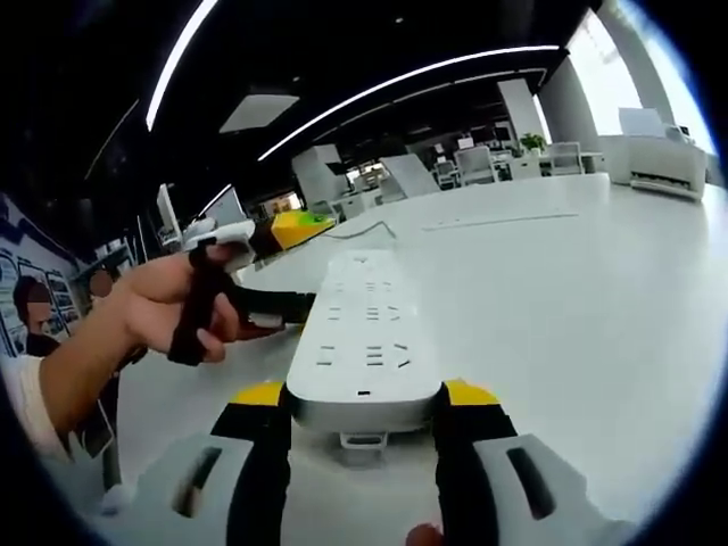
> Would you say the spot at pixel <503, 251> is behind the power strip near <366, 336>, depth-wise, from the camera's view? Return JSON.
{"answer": true}
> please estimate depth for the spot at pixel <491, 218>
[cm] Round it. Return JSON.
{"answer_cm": 38}
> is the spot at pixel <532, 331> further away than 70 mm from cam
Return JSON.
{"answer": true}
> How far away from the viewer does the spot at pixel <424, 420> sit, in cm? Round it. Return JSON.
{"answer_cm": 9}
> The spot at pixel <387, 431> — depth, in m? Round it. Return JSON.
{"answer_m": 0.09}
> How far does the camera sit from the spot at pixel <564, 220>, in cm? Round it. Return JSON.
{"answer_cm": 27}
